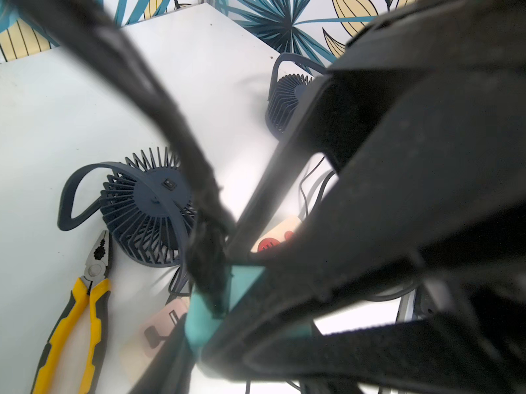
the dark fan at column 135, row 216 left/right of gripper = Left
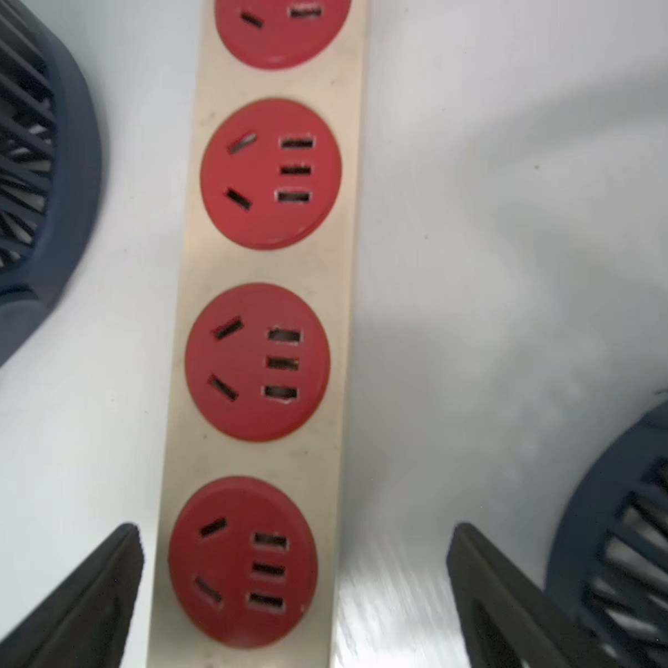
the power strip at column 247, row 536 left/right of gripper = Left
